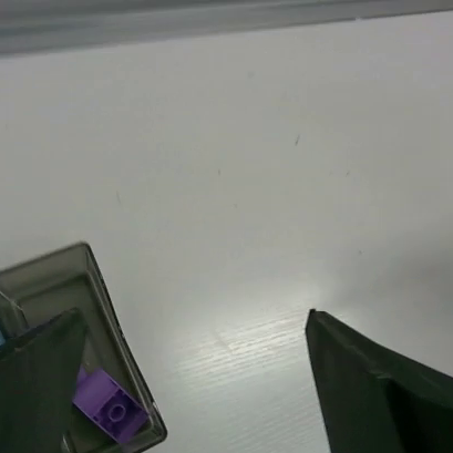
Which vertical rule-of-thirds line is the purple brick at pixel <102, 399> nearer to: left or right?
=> left
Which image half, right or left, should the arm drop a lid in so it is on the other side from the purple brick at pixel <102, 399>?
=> right
